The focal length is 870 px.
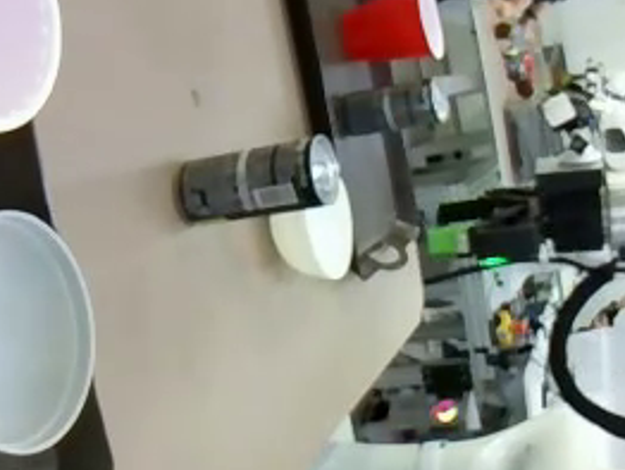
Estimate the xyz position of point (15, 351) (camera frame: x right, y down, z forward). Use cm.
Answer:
(-15.0, 5.9, 41.8)

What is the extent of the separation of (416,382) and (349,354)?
219.1cm

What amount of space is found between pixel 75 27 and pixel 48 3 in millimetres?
245

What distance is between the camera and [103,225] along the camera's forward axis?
0.558 m

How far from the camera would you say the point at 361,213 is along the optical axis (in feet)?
3.178

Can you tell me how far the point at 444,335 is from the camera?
9.634 feet

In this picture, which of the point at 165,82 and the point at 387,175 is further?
the point at 387,175

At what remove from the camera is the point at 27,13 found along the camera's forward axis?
325mm

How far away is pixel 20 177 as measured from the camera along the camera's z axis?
44.3cm

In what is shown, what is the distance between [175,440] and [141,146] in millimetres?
211

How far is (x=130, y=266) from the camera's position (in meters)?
0.576

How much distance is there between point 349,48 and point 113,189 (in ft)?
1.720

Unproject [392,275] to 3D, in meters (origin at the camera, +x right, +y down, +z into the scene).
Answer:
(0.106, 0.053, 1.134)

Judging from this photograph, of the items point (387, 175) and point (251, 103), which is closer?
point (251, 103)

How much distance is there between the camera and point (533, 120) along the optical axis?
2534mm

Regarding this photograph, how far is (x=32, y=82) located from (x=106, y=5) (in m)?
0.297

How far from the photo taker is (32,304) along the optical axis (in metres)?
0.421

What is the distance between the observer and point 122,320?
1.840ft

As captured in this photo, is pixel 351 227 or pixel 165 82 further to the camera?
pixel 351 227

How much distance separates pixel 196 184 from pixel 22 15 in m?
0.302

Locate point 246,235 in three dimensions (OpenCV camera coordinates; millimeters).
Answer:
(-56, 0, 747)
